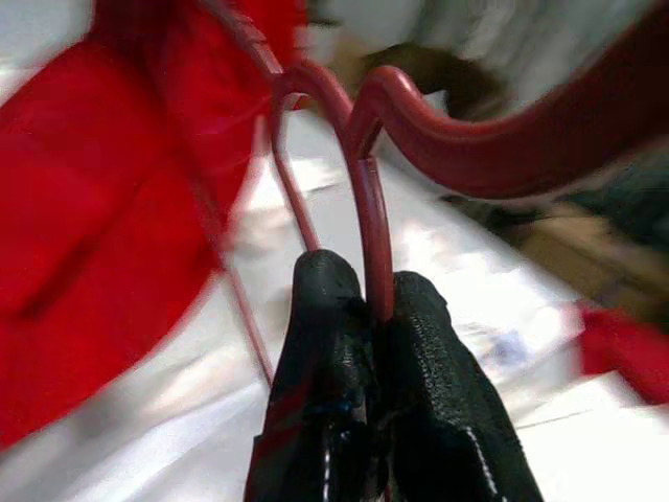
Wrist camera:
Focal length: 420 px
### Does the camera see the spot at column 184, row 363 from a shorter distance than the spot at column 406, row 356?
no

### Report the depth value at the spot at column 473, row 398. (in m) Digits only.
0.060

### Seen from the camera, which is farther off, the spot at column 180, row 483 or the spot at column 343, row 346?
spot at column 180, row 483

### How far is the spot at column 184, row 363 to the spot at column 343, row 346, in m? Digits only.
0.283

### Give me the direct distance from the spot at column 326, row 342 to the spot at column 406, row 356. (in m) Digits only.
0.013

### Could you tell me how far apart the spot at column 473, row 398 and the spot at column 503, row 356 really are, in m? Digits only.
0.420

### Distance from camera to the spot at column 326, row 342: does it exceed 0.1 m?
no

### Under 0.26 m from the camera, the spot at column 503, row 356?
no

